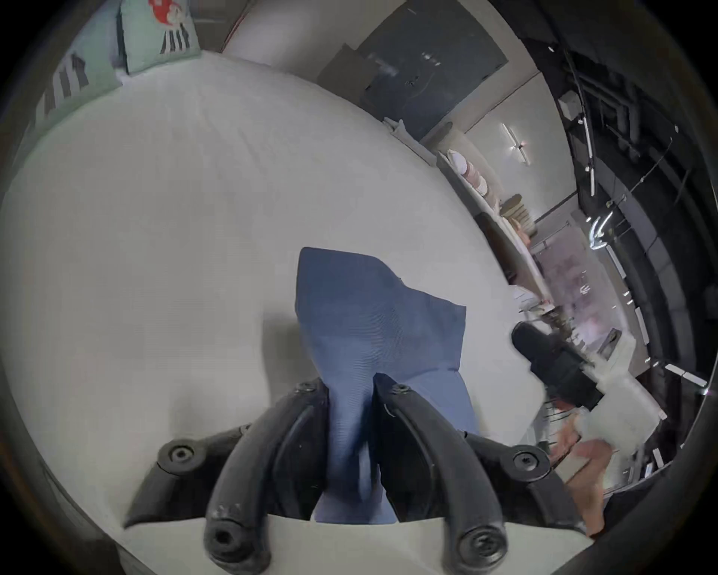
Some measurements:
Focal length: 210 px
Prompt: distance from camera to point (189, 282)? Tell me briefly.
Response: Approximately 5.2 inches.

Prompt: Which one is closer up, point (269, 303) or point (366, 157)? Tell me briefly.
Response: Closer: point (269, 303)

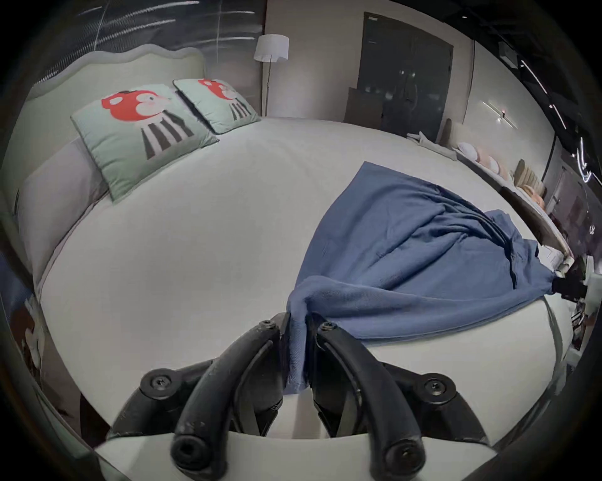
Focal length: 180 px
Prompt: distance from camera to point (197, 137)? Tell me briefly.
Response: Approximately 17.1 inches.

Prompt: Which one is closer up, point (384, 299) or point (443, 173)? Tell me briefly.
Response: Closer: point (384, 299)

